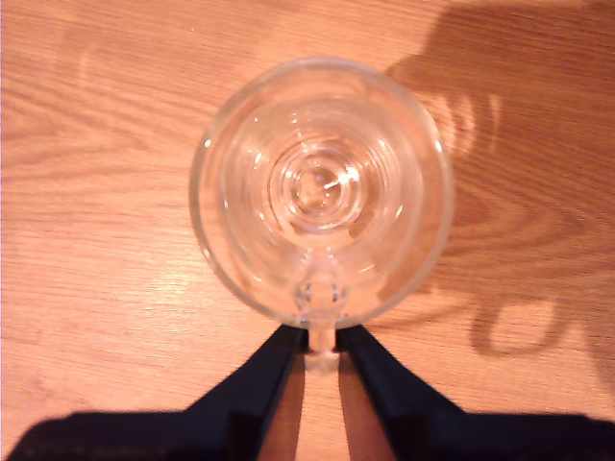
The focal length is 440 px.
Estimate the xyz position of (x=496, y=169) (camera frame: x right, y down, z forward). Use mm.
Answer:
(91, -30, 219)

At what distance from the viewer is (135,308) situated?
0.751 feet

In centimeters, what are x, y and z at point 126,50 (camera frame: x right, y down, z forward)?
(-9.2, -8.9, 21.8)

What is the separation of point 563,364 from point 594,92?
0.138m

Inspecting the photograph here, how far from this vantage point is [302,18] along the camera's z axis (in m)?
0.215

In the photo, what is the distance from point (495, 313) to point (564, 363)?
0.045 m

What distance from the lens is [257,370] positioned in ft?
0.306

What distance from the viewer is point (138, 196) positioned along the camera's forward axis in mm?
224

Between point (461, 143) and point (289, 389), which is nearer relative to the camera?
point (289, 389)

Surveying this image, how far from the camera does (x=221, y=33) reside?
21.6 centimetres

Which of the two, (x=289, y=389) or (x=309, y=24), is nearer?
(x=289, y=389)

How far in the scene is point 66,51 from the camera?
218 millimetres

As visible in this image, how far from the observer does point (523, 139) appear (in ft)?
0.714

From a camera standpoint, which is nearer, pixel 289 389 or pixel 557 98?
pixel 289 389

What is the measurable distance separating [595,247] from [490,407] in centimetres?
9.8

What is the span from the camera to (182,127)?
0.723 ft

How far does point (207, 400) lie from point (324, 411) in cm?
16.5

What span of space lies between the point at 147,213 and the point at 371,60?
13.6 cm

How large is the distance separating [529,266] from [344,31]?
5.90 inches

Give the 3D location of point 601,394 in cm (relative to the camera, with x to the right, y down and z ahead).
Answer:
(14.9, 8.5, 22.7)

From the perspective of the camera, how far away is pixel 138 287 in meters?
0.228
